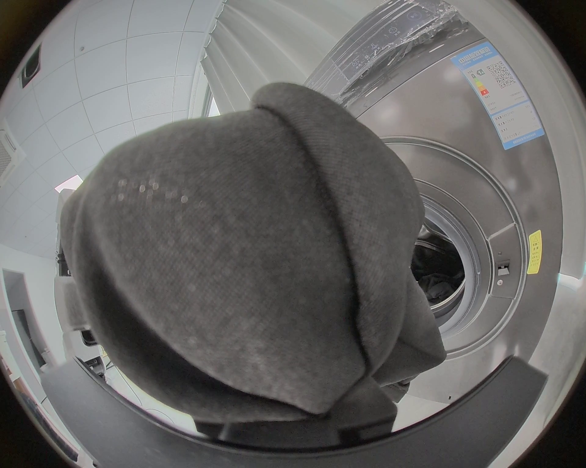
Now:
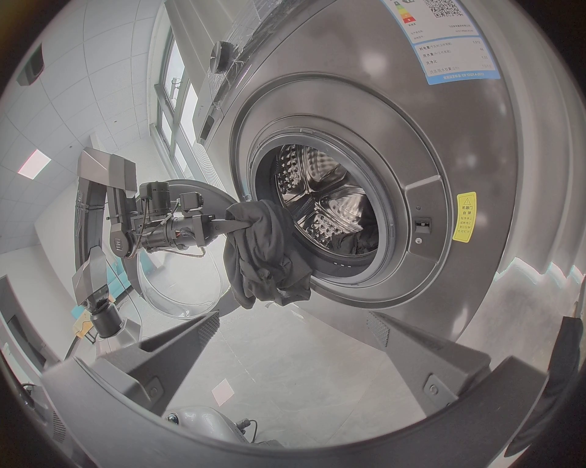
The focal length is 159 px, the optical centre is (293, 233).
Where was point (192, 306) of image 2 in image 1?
hidden
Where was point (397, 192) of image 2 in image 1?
[482, 243]
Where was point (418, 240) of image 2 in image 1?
[500, 282]
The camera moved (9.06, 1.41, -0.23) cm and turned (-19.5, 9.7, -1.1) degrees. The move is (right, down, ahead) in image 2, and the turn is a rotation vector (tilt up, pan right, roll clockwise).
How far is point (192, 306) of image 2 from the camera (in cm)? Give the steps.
Match in image 1: hidden, so can't triangulate
Depth ~ 41.9 cm
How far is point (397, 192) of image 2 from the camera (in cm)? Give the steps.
Match in image 1: (482, 243)
Lens distortion: too large to triangulate
Depth ~ 15.3 cm
